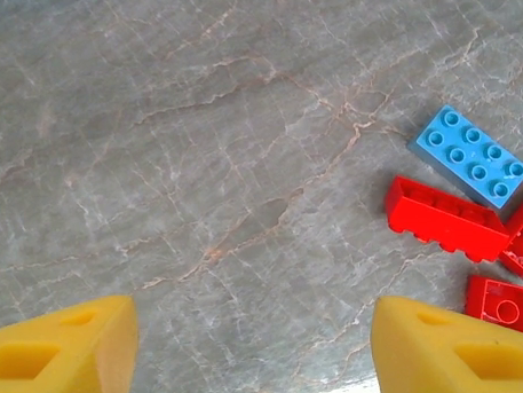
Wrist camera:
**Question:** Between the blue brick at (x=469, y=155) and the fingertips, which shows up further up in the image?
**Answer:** In the image, the blue brick at (x=469, y=155) appears further up.

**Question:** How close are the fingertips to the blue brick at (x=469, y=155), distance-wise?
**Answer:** Looks like 22.6 centimetres.

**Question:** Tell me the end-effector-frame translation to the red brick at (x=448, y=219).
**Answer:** Move the gripper 10.9 centimetres right, 7.3 centimetres down and 14.2 centimetres forward.

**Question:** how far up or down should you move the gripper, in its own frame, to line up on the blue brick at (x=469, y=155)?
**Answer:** Shift 5.0 centimetres down.

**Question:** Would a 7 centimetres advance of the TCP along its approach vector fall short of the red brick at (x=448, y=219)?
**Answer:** yep

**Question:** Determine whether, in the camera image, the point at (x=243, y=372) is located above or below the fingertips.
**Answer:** In the camera image, the point at (x=243, y=372) is below the fingertips.

